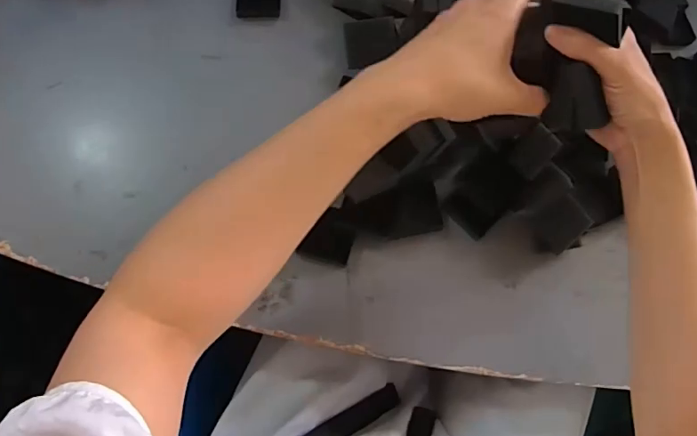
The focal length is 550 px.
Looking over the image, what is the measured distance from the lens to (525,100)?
12.99 inches

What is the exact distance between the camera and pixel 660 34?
54.0cm

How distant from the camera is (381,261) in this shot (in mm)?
466

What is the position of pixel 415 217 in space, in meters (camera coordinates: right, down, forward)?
(0.056, 0.000, 0.455)

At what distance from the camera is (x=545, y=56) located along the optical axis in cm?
33.3

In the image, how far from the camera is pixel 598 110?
1.084 ft

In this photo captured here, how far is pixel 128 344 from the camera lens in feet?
0.91

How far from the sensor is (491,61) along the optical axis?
1.004 feet

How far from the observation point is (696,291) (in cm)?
32.0

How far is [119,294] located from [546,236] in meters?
0.35

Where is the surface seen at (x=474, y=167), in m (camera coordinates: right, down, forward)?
(0.110, -0.044, 0.470)

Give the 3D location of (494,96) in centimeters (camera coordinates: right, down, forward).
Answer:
(8.6, -7.1, 31.3)

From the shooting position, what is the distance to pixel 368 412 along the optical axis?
1.744ft
